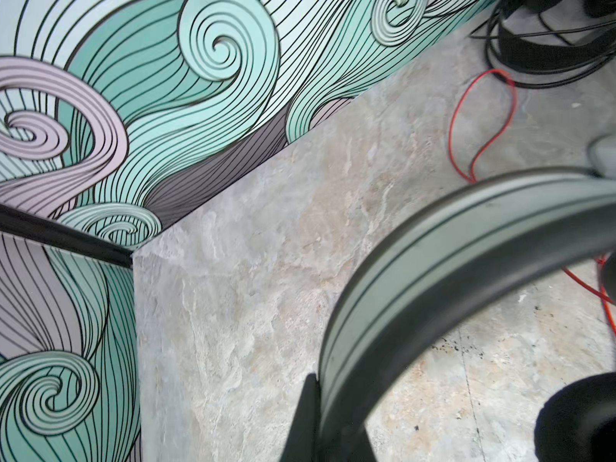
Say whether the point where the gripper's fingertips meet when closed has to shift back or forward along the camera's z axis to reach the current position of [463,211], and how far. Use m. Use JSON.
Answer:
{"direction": "back", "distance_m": 0.034}

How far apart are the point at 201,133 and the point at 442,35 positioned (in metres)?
0.486

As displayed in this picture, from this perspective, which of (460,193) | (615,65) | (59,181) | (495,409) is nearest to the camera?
(460,193)

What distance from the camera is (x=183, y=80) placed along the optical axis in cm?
42.0

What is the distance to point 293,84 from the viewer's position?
479 mm

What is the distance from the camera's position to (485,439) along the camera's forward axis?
10.21 inches

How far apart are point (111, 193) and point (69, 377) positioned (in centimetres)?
29.7

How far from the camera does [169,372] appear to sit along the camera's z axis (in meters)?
0.449

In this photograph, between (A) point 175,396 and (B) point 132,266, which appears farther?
(B) point 132,266

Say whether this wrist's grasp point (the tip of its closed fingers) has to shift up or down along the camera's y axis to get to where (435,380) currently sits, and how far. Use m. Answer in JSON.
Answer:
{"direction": "down", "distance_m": 0.113}

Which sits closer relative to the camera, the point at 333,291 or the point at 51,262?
the point at 333,291

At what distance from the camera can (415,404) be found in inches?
11.60

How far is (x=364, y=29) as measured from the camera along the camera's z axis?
1.483 feet

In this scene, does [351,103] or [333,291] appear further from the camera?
[351,103]

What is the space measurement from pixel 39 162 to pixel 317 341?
0.504 metres

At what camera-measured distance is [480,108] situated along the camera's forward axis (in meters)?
0.400

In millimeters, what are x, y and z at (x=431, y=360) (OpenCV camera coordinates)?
(151, 148, 305)

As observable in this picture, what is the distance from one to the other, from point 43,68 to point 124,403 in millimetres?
502

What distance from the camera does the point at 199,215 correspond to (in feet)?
1.854

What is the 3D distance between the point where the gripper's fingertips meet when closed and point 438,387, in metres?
0.276

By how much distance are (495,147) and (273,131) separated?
391mm

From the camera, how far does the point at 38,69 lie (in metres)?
0.356

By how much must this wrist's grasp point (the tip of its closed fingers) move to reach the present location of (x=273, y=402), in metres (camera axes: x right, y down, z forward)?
(-0.052, 0.172, 0.270)

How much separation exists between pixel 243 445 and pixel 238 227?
1.062 ft

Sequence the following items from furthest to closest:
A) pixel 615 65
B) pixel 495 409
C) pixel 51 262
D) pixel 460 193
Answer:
pixel 51 262 → pixel 615 65 → pixel 495 409 → pixel 460 193

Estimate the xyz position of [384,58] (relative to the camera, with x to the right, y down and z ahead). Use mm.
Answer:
(149, -308, 495)

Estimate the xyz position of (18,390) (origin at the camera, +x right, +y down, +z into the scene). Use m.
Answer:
(-0.402, 0.208, 0.380)
